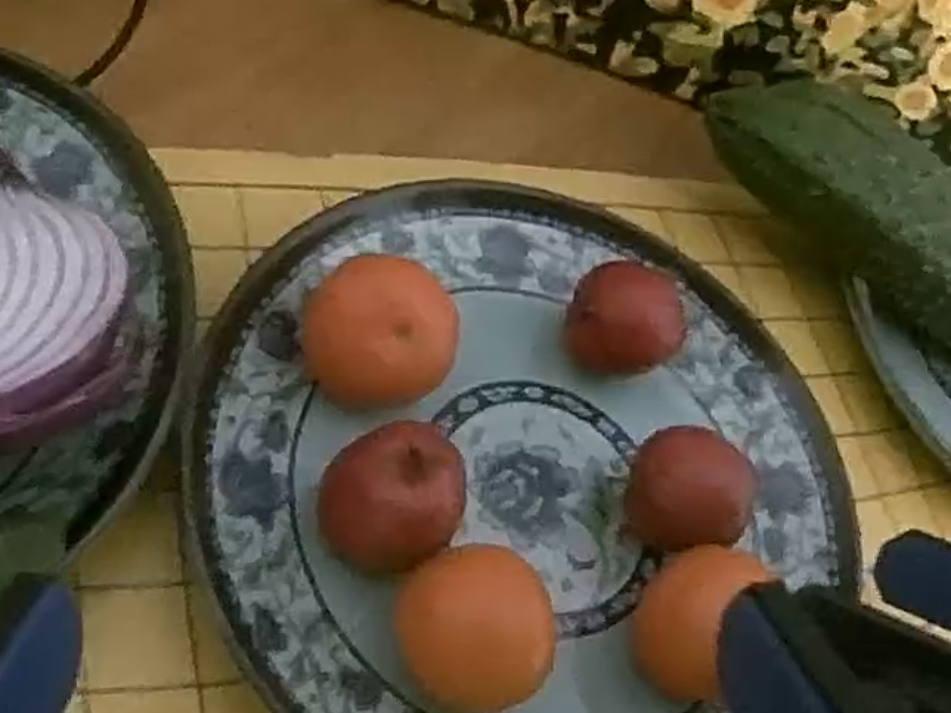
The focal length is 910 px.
If a robot told to pick up whichever of the red fruit at (395, 490) or the cucumber is on the left grabbed the wrong one, which did it grab? Return JSON.

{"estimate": "the cucumber"}

If the picture were rotated 90 degrees to the left, would the cucumber sit above or below the orange at (377, 324)? Return JSON.

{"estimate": "above"}

A caption banner slides in from one edge of the photo. From which edge, bottom or top, must it come to cover the orange at (377, 324) before the red fruit at (395, 490)? Return JSON.

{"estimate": "top"}

